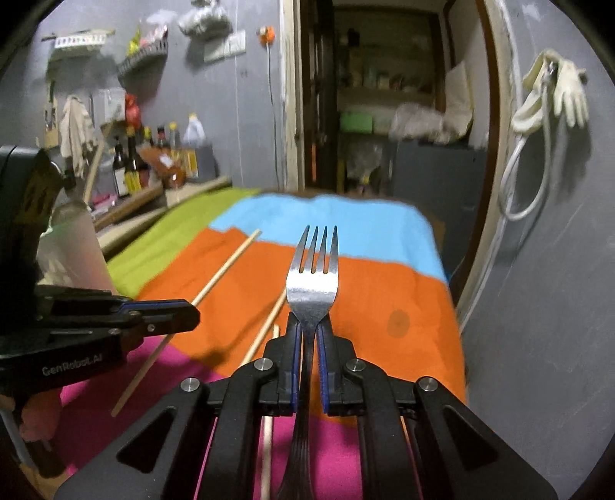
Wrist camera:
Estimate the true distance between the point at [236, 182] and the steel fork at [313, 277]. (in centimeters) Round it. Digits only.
77
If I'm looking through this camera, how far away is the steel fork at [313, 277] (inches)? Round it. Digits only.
5
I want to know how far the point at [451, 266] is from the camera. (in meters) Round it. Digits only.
1.09
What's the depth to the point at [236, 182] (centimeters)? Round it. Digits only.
80
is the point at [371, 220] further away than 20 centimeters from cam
Yes
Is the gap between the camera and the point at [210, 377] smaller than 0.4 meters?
Yes
